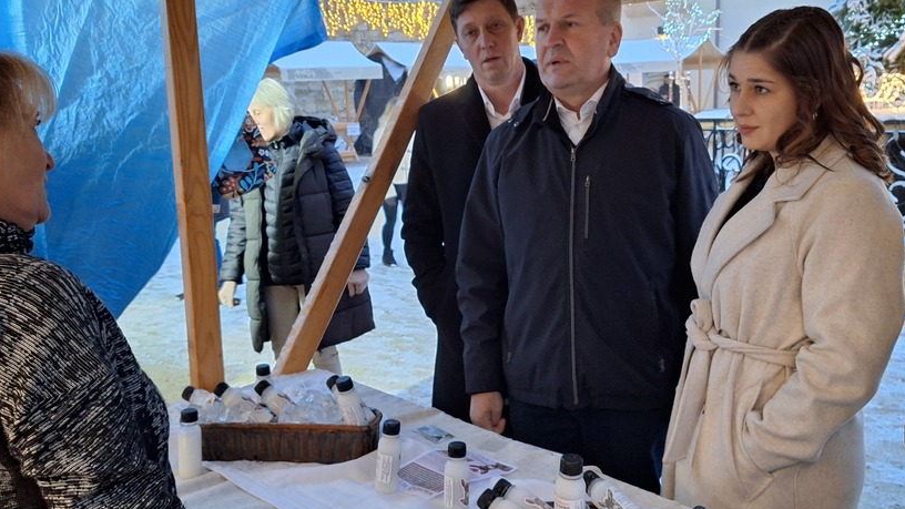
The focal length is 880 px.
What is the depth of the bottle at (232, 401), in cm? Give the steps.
Endpoints: (215, 387), (251, 413)
True size: about 9.3 cm
Size in the image = sqrt((251 - 215)^2 + (413 - 387)^2) = 44 px
Depth = focal length * true size / size in the image = 880 * 9.3 / 44 = 186.0 cm
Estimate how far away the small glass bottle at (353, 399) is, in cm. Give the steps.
Endpoints: (337, 377), (366, 425)
True size: about 10.8 cm
Size in the image = sqrt((366 - 337)^2 + (425 - 377)^2) = 56 px
Depth = focal length * true size / size in the image = 880 * 10.8 / 56 = 169.7 cm
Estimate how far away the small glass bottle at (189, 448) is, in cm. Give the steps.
Endpoints: (190, 407), (189, 479)
True size: about 13.6 cm
Size in the image = sqrt((190 - 189)^2 + (479 - 407)^2) = 72 px
Depth = focal length * true size / size in the image = 880 * 13.6 / 72 = 166.2 cm
